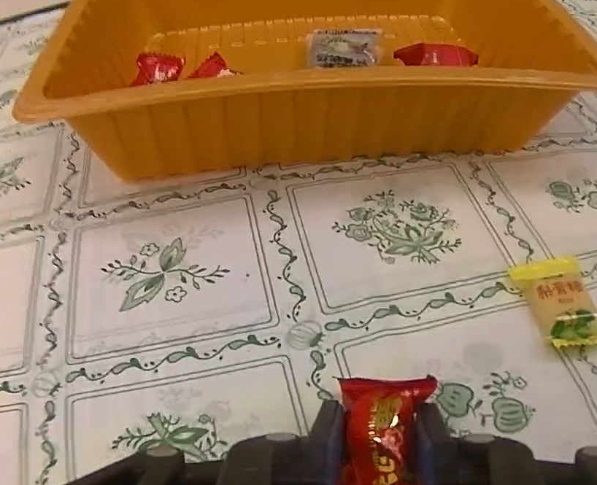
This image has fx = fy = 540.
Going straight from the yellow wrapped candy near <560, 308> to the orange tray near <326, 120> covers 0.123 meters.
A string stretched from the pale packet near <344, 47> to the surface at <576, 413> would measure 0.225 meters.
Comparing the orange tray near <326, 120> with the red wrapped candy near <381, 443>, the nearer to the camera is the red wrapped candy.
In camera coordinates, the surface at <160, 461> has a depth of 0.091 meters.
Comparing how far the surface at <414, 416> and the pale packet near <344, 47> are from the camera, the farther is the pale packet near <344, 47>.
From the lens, the yellow wrapped candy near <560, 308> is about 0.184 meters away.
From the lens, the surface at <498, 115> is about 0.235 meters away.
